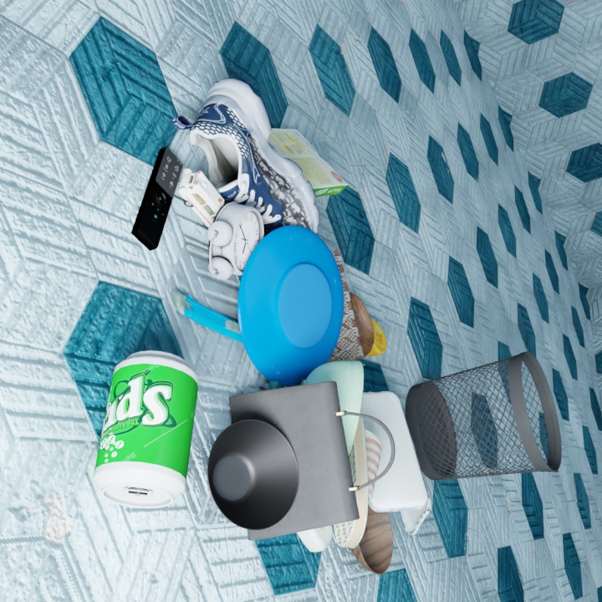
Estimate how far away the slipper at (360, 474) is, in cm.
109.3
